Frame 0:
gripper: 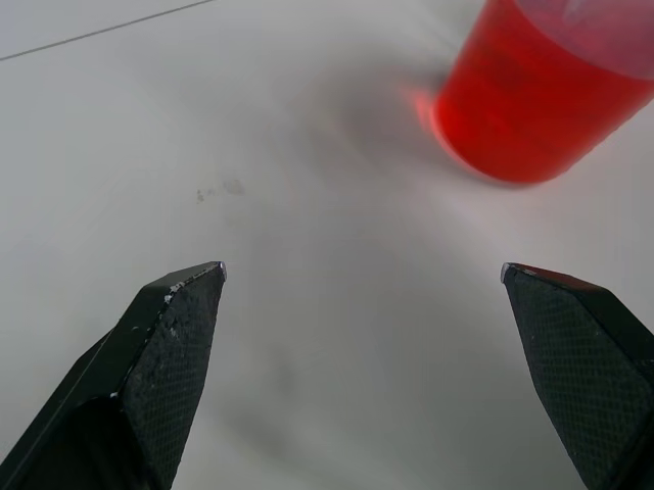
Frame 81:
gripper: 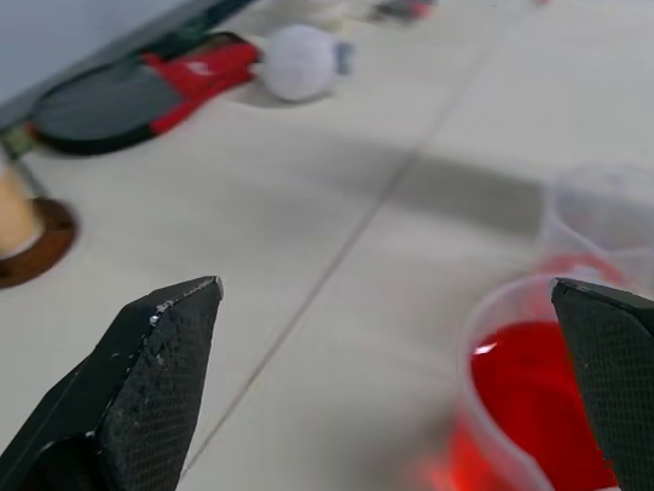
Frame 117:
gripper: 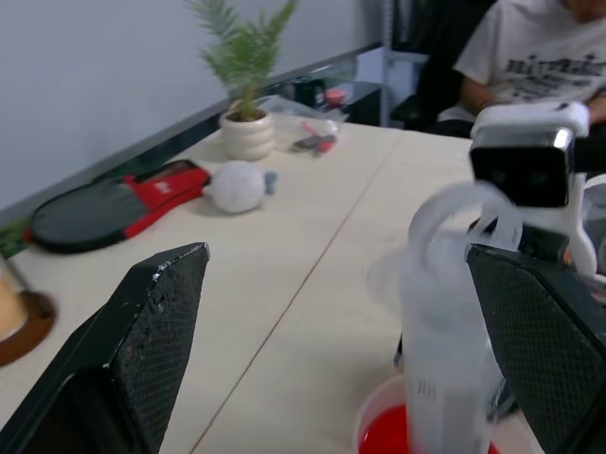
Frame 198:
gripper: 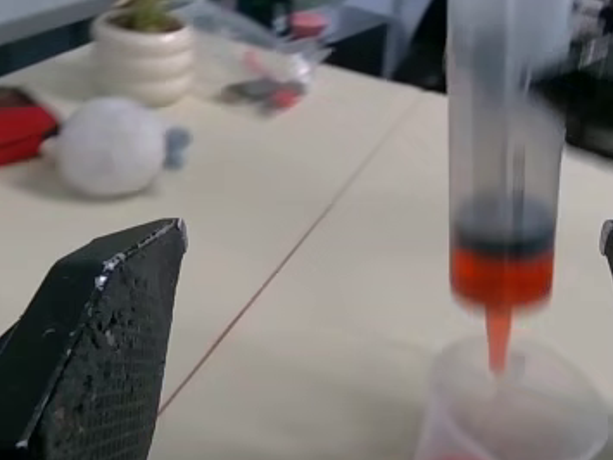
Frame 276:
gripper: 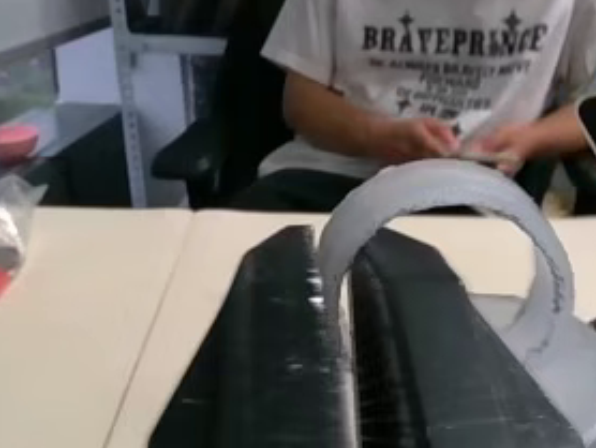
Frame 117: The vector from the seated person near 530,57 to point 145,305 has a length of 1.306 m.
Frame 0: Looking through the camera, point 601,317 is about 0.068 m away.
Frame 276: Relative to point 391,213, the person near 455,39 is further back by 1.063 m.
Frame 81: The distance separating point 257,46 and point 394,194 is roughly 0.306 m.
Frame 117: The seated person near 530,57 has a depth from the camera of 1.056 m.
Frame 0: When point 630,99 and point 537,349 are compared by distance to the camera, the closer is point 537,349.
